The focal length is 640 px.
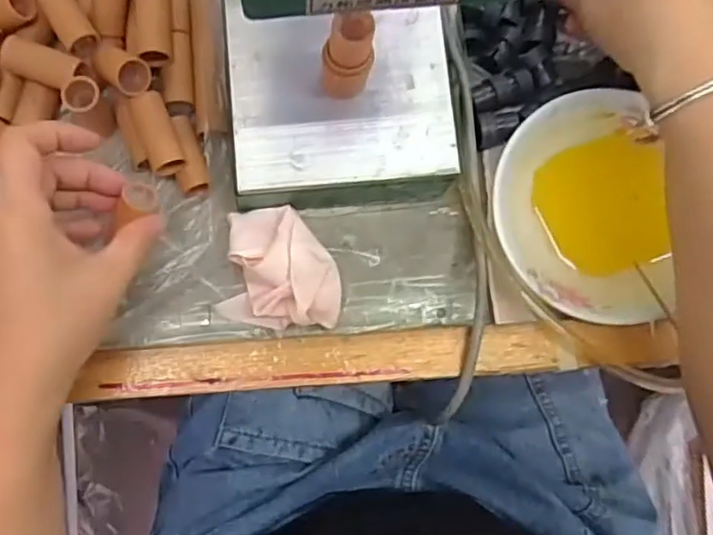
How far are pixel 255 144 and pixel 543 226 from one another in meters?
0.17

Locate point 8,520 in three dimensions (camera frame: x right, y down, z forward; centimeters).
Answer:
(-15.5, 11.4, 26.8)

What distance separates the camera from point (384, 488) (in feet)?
1.53

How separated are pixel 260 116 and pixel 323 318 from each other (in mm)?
121

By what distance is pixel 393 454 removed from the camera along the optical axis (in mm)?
442

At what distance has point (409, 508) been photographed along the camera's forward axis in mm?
462

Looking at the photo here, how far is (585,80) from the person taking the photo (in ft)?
1.35

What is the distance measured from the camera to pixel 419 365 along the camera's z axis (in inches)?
14.45

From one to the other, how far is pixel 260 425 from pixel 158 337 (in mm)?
105

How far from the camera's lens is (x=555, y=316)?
376 mm

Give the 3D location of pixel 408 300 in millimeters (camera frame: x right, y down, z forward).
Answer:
(30, 20, 390)

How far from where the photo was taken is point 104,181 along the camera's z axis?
331mm

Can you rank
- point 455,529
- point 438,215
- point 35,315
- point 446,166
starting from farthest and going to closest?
1. point 455,529
2. point 438,215
3. point 446,166
4. point 35,315

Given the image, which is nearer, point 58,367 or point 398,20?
point 58,367

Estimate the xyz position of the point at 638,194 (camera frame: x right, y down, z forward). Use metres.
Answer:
(0.160, -0.042, 0.392)

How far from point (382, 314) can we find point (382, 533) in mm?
169

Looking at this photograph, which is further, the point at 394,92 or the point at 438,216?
the point at 438,216

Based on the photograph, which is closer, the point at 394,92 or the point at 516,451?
the point at 394,92

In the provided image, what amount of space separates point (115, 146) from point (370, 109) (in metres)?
0.16

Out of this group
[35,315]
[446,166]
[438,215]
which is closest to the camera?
[35,315]

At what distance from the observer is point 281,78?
0.35 metres

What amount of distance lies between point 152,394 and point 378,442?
161mm

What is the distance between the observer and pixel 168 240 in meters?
0.38
